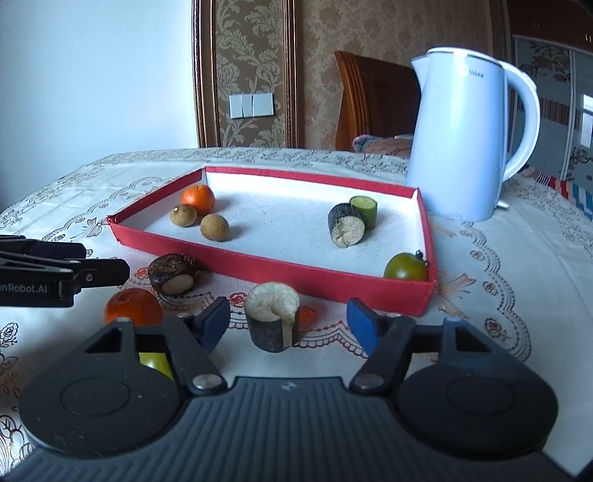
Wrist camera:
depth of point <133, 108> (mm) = 850
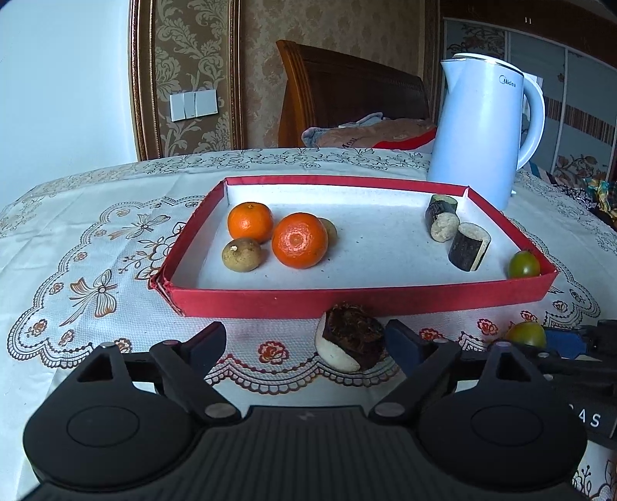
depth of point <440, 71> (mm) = 2615
